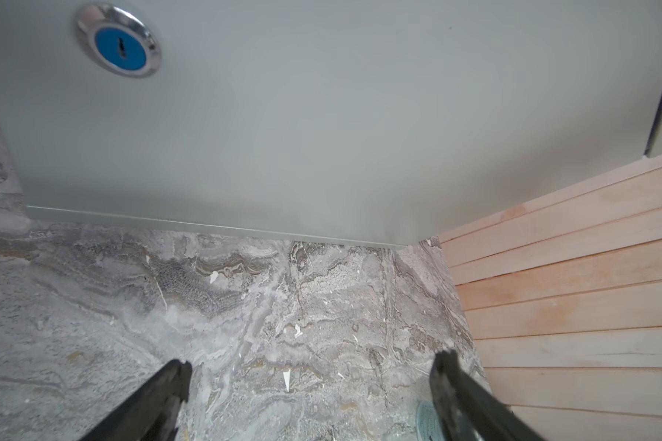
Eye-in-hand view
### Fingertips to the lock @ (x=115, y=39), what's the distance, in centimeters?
roughly 13.5 centimeters

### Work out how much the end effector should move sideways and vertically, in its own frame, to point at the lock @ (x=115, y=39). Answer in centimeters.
left: 6.9 centimeters, then up: 10.5 centimeters

